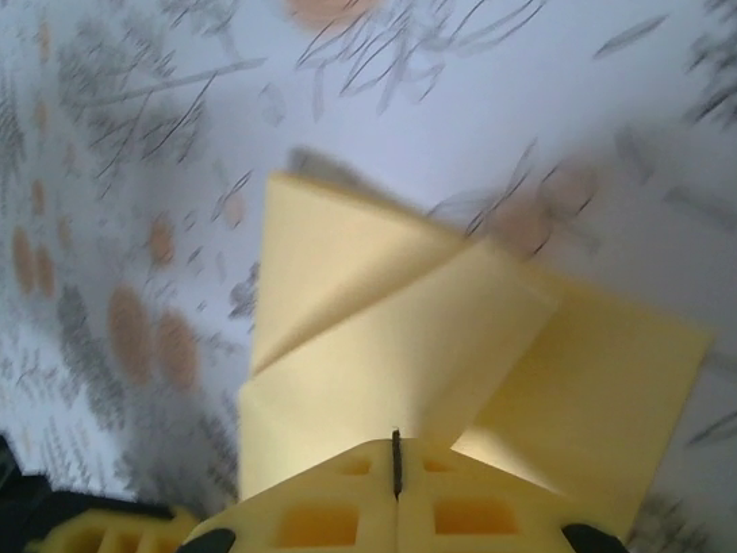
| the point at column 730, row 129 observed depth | 67 millimeters. |
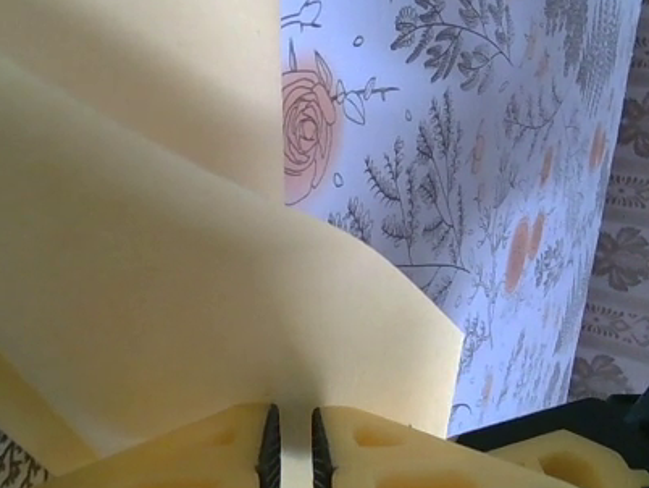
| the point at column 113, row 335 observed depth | 84 millimeters. |
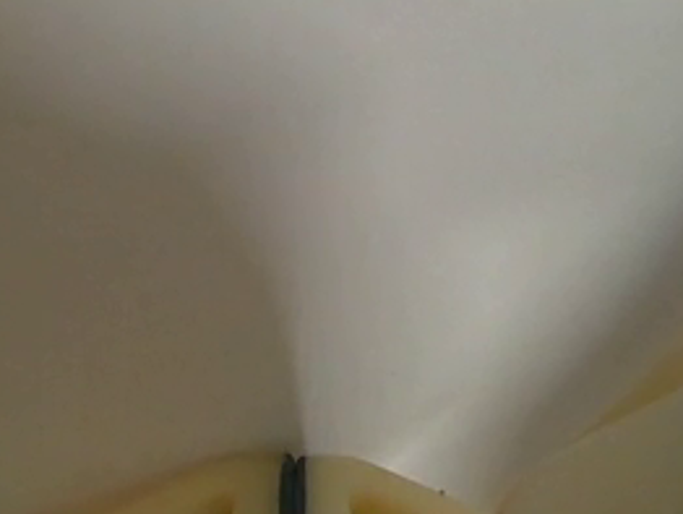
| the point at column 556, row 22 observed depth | 97 millimeters. |
